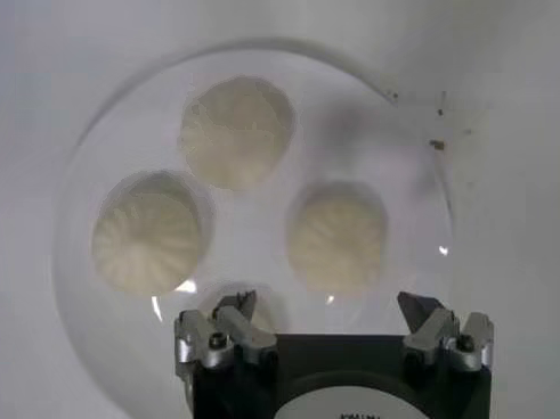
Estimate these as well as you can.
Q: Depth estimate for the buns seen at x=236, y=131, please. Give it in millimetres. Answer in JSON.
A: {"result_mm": 304}
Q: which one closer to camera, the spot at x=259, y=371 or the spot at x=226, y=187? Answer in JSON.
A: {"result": "spot at x=259, y=371"}
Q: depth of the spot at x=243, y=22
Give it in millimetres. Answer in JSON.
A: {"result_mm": 315}
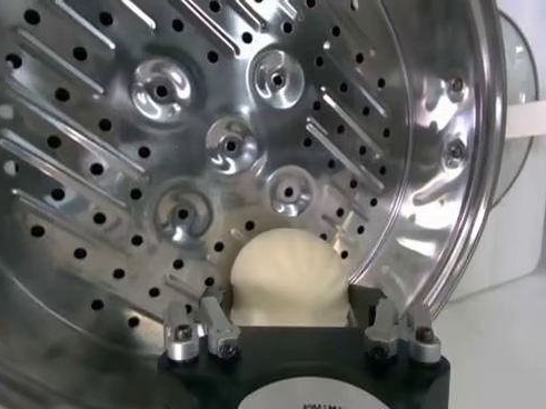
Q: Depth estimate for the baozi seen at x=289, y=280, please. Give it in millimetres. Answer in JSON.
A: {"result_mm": 231}
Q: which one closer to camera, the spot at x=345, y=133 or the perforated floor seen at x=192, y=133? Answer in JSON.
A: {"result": "perforated floor seen at x=192, y=133"}
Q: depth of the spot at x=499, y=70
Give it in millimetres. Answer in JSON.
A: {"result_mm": 206}
